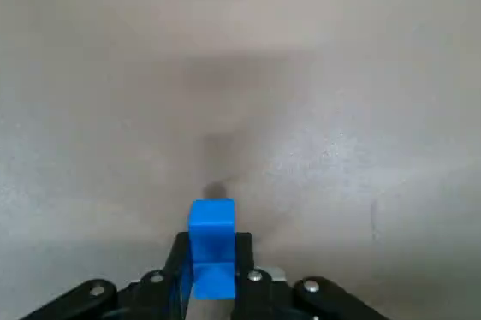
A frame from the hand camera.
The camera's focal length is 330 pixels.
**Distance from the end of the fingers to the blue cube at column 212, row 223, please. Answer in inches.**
1.1

